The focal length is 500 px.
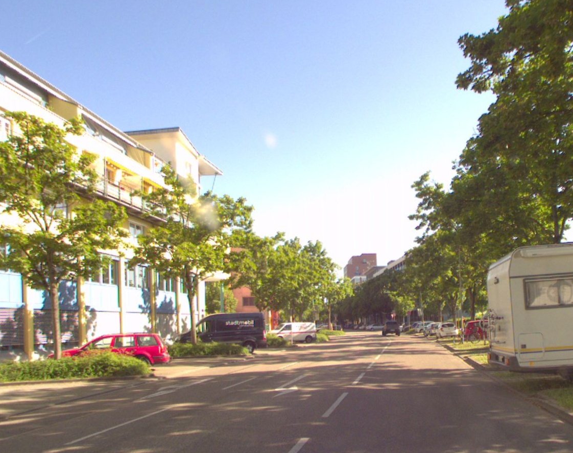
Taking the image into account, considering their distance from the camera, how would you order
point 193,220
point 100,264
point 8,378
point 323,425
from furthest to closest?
point 193,220, point 100,264, point 8,378, point 323,425

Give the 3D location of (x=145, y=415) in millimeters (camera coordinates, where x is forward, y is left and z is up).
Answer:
(9284, 2649, -3537)

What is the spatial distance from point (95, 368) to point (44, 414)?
243 inches

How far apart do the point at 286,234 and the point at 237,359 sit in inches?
647

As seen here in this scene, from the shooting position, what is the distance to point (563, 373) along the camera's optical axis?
9357 millimetres

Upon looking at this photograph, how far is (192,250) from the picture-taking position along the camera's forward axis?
23.4 meters

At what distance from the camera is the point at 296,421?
752 centimetres

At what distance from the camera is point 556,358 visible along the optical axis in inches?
358

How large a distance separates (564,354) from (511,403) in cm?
170

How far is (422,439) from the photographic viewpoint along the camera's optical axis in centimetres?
590

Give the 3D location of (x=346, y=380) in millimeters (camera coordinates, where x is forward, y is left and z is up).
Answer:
(12914, -1648, -4127)

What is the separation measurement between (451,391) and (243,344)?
796 inches

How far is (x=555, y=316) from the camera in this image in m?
9.25

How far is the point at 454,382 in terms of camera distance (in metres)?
11.8

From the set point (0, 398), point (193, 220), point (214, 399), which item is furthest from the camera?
point (193, 220)

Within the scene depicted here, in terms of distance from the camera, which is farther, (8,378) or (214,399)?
(8,378)

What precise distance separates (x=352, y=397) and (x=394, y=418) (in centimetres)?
236

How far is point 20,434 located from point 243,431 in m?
4.08

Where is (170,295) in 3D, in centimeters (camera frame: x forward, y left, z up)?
(3956, 883, -543)

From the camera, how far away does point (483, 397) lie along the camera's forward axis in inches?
362

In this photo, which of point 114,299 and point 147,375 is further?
point 114,299

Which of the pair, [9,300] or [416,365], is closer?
[416,365]

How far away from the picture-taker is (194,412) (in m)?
9.17
